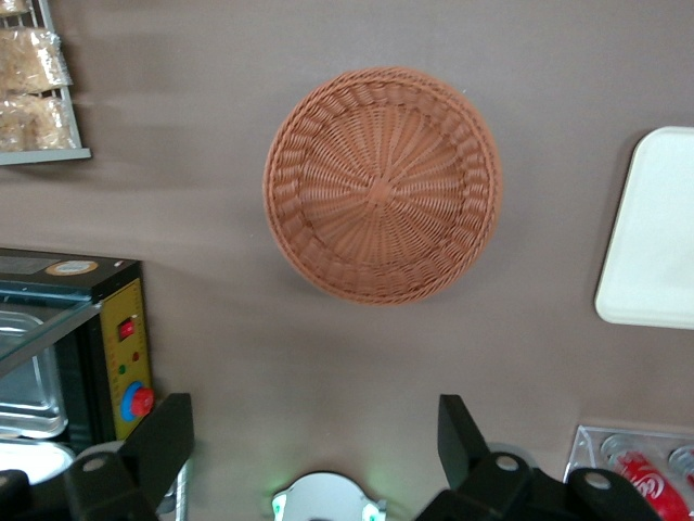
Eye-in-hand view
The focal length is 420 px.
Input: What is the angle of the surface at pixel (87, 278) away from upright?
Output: About 0 degrees.
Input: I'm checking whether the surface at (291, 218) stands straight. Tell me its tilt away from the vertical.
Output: About 34 degrees.
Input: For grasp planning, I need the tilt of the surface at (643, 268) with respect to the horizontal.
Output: About 1 degree.
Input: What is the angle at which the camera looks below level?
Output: About 72 degrees.
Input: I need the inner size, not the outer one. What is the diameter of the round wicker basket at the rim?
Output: About 10.8 inches.
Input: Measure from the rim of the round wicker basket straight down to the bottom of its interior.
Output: About 1.8 inches.
